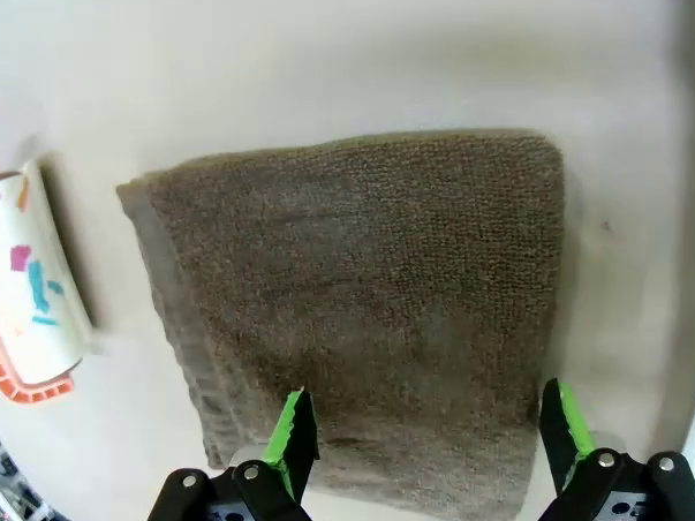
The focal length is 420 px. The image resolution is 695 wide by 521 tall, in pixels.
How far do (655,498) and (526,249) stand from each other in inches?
3.08

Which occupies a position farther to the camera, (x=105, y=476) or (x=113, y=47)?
(x=105, y=476)

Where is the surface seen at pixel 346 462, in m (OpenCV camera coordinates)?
(0.000, 0.083, 0.160)

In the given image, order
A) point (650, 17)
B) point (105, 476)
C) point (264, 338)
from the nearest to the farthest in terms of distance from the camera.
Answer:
point (650, 17) → point (264, 338) → point (105, 476)

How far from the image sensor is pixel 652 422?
12.6 cm

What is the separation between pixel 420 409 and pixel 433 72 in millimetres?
114

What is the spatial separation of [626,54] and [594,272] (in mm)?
69

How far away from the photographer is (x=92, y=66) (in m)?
0.154

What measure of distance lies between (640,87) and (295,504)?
0.142 meters

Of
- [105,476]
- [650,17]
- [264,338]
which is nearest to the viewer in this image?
[650,17]

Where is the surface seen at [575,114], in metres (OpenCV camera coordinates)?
(0.067, -0.043, 0.106)

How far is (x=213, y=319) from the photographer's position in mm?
162

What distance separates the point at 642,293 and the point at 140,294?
0.212 meters

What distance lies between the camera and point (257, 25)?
0.127 metres

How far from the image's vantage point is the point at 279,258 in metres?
0.144

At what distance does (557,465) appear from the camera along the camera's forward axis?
0.098 metres

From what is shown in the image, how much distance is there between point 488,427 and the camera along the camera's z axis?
13.4 cm

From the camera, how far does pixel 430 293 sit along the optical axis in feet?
0.432

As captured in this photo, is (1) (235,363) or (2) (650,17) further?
(1) (235,363)

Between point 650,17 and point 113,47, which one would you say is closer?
point 650,17

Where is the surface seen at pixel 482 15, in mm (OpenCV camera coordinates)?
(39, -72, 105)

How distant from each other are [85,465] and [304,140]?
0.366m

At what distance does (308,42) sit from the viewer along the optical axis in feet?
0.407
